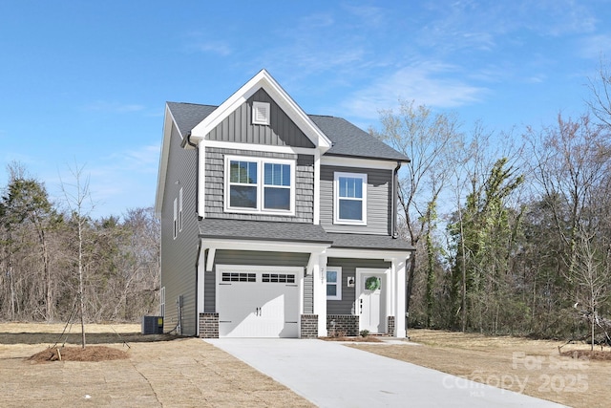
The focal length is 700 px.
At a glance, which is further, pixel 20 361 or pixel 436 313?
pixel 436 313

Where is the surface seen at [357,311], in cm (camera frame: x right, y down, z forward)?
(178, 369, 2394)

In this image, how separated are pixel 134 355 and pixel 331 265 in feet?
30.2

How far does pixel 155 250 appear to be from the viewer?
50625 mm

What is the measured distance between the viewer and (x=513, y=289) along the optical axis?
30.5 meters

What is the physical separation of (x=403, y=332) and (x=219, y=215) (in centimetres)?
755

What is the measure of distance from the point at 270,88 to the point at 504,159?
51.1 feet

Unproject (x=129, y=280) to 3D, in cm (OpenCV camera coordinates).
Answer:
(-1094, 474, 4350)

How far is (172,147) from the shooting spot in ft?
91.1

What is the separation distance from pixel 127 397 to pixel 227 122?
41.3 ft

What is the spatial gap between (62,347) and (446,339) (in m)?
15.3

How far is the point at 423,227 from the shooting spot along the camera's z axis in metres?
37.2

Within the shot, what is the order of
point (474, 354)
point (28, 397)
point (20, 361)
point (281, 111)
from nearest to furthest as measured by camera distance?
point (28, 397) < point (20, 361) < point (474, 354) < point (281, 111)

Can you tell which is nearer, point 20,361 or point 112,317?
point 20,361

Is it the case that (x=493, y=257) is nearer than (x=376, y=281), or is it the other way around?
(x=376, y=281)

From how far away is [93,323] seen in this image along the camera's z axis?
38.1 meters

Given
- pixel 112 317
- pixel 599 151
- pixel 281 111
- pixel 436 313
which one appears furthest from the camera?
pixel 112 317

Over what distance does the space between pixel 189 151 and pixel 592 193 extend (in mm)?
16906

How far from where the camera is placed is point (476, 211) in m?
33.8

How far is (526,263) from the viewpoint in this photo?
32500 millimetres

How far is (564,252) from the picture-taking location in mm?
29531

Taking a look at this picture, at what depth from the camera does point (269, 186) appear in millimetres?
22109

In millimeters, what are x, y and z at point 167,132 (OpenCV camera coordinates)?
(-5510, -2860, 27969)
